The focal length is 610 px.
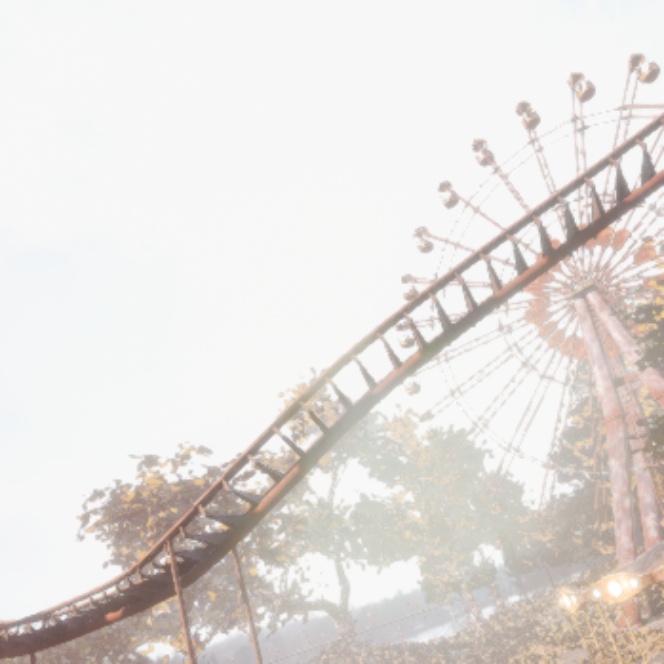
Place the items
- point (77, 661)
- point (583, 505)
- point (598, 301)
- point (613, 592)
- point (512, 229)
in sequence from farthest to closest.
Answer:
point (77, 661) > point (583, 505) > point (598, 301) > point (512, 229) > point (613, 592)

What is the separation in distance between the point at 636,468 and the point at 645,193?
39430 mm

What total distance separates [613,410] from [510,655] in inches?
949

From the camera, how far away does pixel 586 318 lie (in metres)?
53.4

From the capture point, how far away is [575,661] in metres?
37.7

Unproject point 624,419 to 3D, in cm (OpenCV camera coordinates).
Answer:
(2445, 745, 4928)

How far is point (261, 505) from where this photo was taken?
16.0 metres

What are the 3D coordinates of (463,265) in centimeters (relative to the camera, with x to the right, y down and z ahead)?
(365, -174, 1684)

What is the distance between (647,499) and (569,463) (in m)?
13.7

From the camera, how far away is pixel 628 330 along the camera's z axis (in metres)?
50.8

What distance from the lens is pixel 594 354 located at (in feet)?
170

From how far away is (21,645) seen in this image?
67.9 feet

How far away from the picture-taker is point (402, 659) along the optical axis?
5689cm

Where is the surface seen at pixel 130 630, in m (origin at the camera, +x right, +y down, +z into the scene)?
(-25.19, 37.79, 74.23)

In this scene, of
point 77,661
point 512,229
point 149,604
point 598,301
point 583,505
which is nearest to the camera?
point 512,229

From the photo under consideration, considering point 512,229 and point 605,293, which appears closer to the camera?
point 512,229

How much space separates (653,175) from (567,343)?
4275cm

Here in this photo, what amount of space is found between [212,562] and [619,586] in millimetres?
10699

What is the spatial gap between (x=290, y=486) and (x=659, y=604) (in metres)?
39.6

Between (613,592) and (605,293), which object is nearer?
(613,592)

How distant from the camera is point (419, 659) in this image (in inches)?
2244

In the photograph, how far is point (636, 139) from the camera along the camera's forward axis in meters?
17.1
